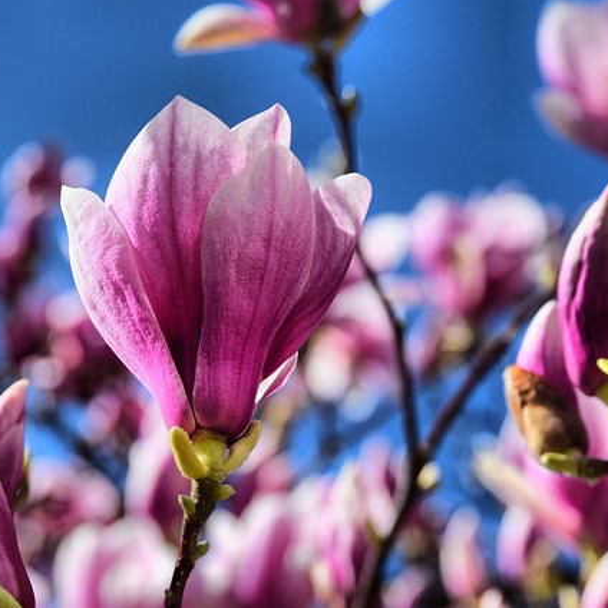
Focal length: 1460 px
Q1. how wide would u say the magnolia flower near (211,261) is
A1. About 8.5 centimetres

Q2. What's the real length of the pink petal near (174,215), longest dimension?
A2. About 8.9 centimetres

